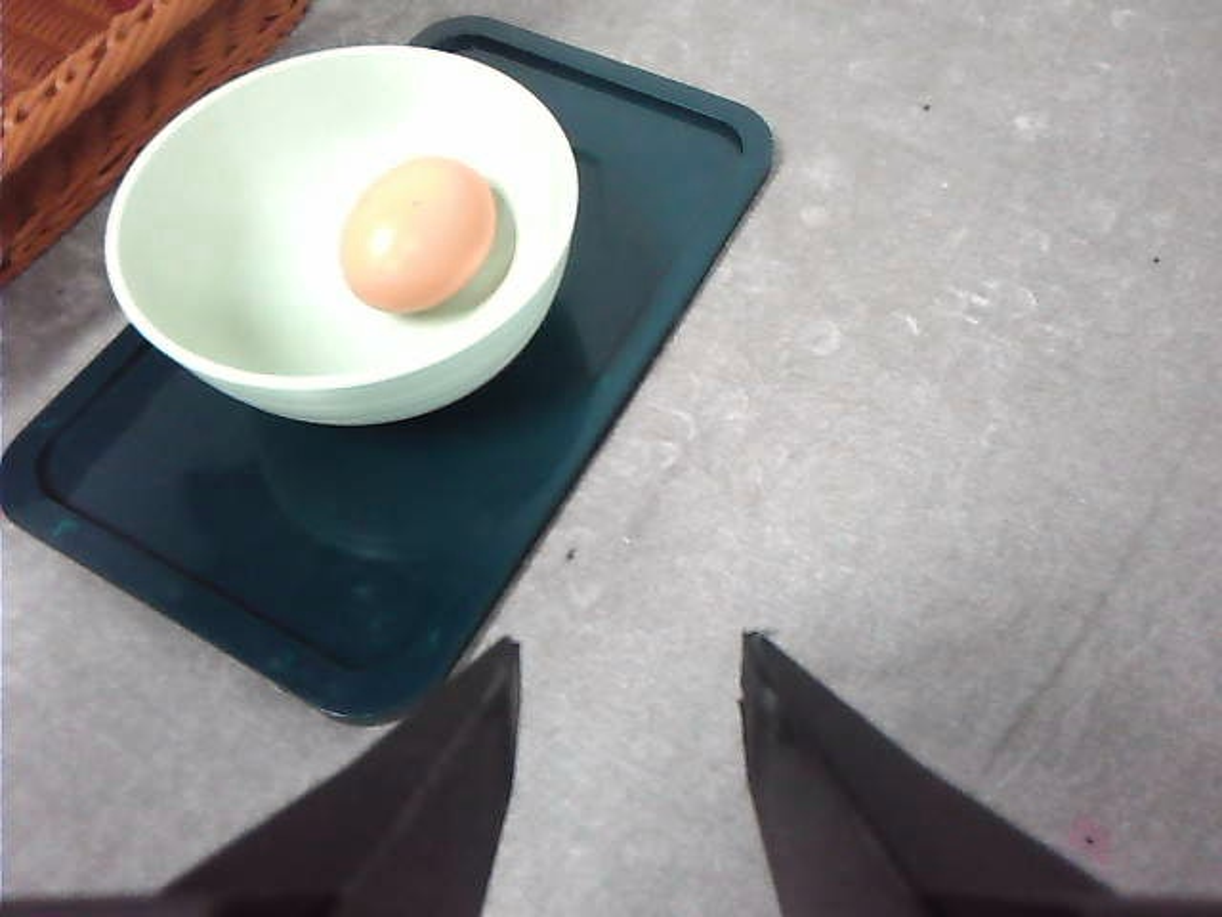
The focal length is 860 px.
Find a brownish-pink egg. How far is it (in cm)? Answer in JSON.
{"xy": [419, 234], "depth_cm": 26.6}
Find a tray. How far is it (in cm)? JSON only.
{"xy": [632, 211], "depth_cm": 32.2}
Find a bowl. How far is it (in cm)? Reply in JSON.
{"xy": [249, 327], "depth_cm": 27.0}
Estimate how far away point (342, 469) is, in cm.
27.2
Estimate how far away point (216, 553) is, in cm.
25.8
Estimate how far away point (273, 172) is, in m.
0.28
